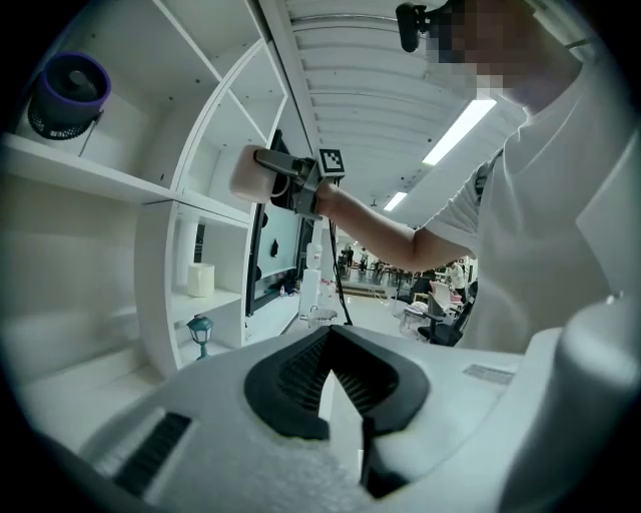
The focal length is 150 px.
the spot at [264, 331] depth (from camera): 1.35 meters
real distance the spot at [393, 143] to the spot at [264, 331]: 2.98 meters
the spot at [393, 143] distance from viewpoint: 1.87 meters
